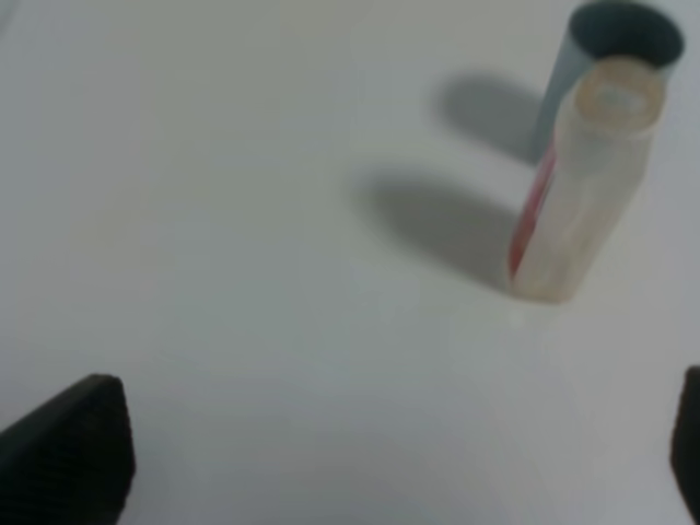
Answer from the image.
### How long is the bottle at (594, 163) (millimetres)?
Roughly 145 mm.

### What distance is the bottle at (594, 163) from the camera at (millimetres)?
It's roughly 324 mm from the lens.

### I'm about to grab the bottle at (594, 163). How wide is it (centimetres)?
It measures about 4.8 cm.

